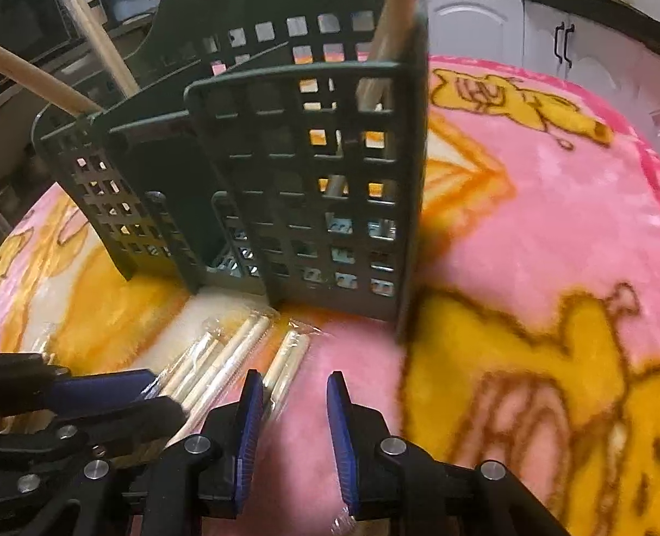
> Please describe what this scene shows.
A dark green caddy with wooden sticks in it stands on a soft pink cloth printed with yellow cartoon animals. Thin pale sticks in clear wrappers lie in front of it, near black and blue gripper jaws. White cabinets can be seen in the background.
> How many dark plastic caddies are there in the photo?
There is one dark plastic caddy.
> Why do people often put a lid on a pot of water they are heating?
To make it boil faster
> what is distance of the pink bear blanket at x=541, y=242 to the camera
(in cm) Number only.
16.6
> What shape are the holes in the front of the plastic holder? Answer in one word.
Square
